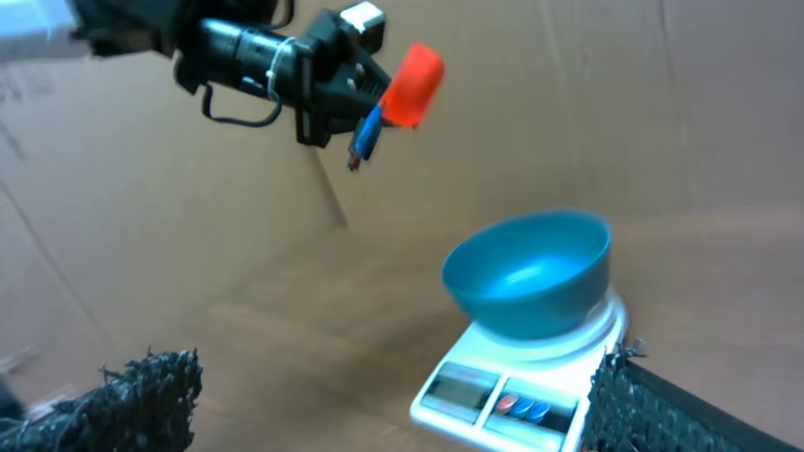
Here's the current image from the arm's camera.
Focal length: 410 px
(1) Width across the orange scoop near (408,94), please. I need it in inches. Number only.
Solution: 1.2
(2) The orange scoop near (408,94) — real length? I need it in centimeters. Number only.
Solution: 6.0
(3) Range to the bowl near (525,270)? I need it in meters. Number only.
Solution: 0.470
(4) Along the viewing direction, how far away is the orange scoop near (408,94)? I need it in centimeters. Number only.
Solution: 30.1
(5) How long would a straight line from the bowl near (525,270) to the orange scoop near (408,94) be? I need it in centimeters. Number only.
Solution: 26.5
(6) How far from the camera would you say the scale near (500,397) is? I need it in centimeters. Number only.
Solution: 35.2
